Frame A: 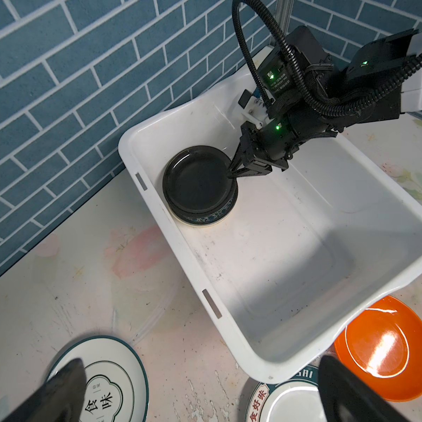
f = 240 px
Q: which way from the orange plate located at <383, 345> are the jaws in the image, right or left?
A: left
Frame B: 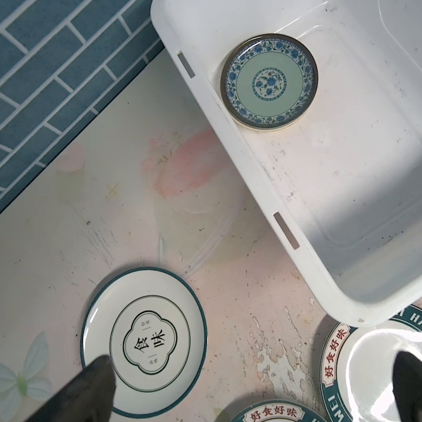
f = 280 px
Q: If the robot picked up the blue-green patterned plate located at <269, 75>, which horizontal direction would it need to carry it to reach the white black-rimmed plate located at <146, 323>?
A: left
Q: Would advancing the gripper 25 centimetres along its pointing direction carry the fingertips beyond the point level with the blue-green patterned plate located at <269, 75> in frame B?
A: no
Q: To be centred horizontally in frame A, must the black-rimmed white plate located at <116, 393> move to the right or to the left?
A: right
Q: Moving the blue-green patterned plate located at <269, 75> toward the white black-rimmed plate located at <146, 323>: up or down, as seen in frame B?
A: down
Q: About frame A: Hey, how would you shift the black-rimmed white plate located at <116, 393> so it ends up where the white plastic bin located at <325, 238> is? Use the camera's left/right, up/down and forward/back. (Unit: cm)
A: 38.3 to the right, 23.6 up, 7.1 forward
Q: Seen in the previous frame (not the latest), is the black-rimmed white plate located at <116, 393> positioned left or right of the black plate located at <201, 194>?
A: left
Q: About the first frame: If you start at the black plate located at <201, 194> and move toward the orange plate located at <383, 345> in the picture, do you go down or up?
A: down
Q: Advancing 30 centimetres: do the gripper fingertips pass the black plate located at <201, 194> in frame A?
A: no
